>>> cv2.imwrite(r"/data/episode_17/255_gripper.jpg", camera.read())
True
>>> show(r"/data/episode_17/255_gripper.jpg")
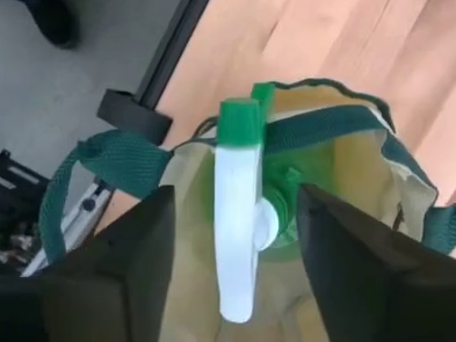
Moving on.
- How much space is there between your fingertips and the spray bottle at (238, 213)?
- Around 1.2 cm
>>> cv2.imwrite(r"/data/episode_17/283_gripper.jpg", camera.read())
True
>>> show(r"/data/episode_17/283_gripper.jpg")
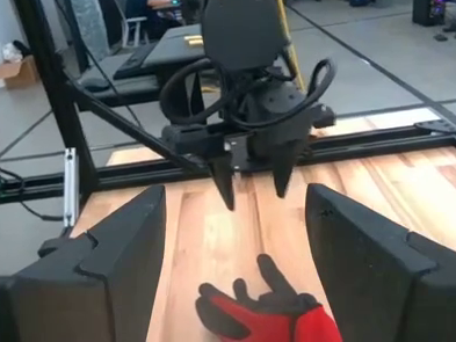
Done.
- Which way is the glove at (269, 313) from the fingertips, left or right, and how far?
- Right by 5.8 cm
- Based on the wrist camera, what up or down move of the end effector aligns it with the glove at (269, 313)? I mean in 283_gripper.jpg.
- Down by 25.1 cm
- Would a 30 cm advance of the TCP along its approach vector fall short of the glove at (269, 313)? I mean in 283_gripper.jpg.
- No
